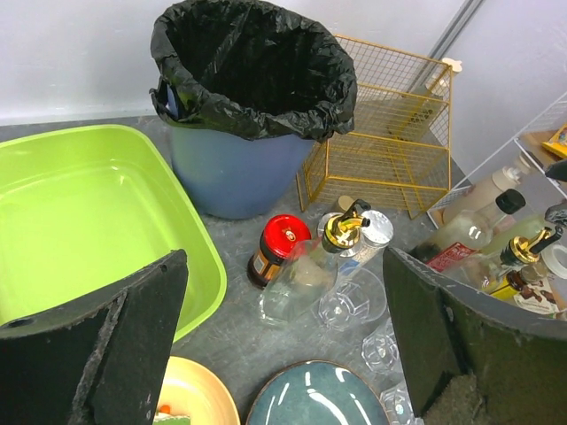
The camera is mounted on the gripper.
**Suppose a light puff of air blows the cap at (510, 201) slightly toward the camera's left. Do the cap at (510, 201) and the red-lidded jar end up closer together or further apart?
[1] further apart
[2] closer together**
2

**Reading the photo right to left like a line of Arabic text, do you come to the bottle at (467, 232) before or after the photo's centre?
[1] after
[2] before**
2

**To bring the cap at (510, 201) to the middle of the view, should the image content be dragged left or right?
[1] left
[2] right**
1

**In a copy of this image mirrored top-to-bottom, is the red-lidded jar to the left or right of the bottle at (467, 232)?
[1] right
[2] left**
2

